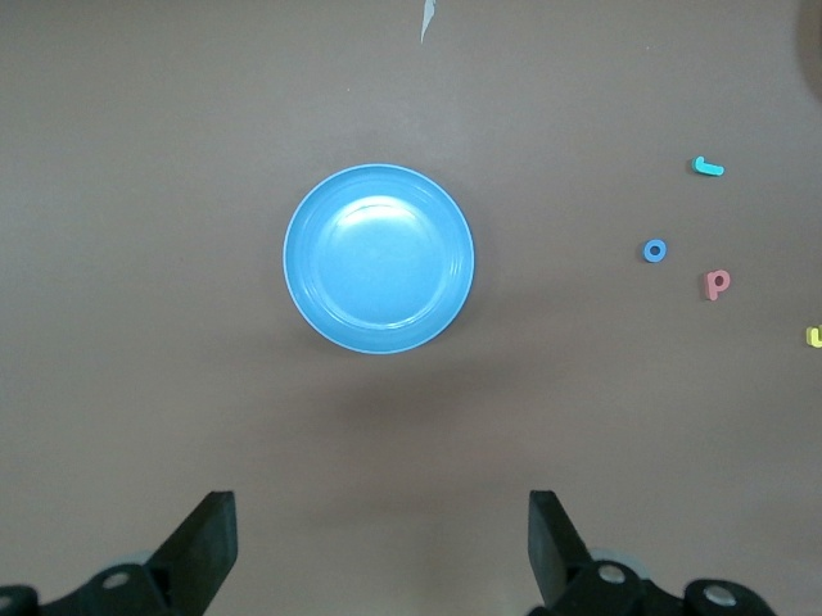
width across the blue plate = 20 cm
sensor-to-blue plate distance = 53 cm
